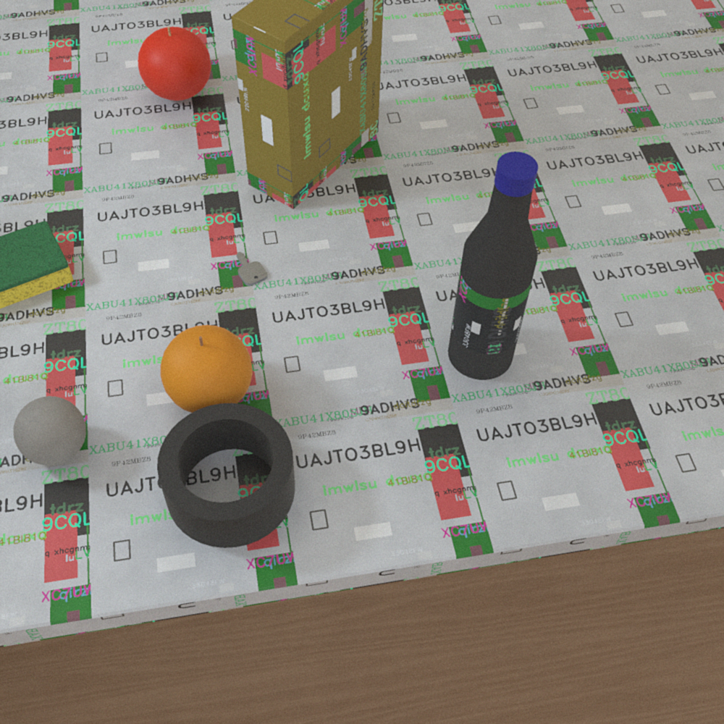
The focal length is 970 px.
Query: I'm trying to figure out if the bottle seen at (496,275) or the box seen at (306,89) is closer to the camera. Which?
A: the bottle
B: the box
Result: A: the bottle
Query: Say the depth of the ball seen at (49,431).
A: 78 cm
B: 143 cm
Result: A: 78 cm
Query: Estimate the distance that separates point (491,683) and point (218,513).
A: 52 cm
B: 97 cm
Result: B: 97 cm
